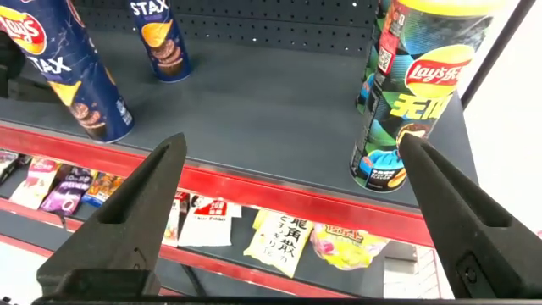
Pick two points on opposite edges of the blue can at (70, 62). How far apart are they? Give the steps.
True size ~ 6.0 cm
Edge pixels: (48, 80), (92, 45)
Apparent size = sqrt((92 - 48)**2 + (80 - 45)**2) = 56 px
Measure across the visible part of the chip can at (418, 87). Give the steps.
True size ~ 5.7 cm
Edge pixels: (378, 67), (448, 102)
Apparent size = sqrt((448 - 378)**2 + (102 - 67)**2) = 78 px
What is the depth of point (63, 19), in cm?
27.1
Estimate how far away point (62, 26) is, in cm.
27.3
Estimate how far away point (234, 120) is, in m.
0.40
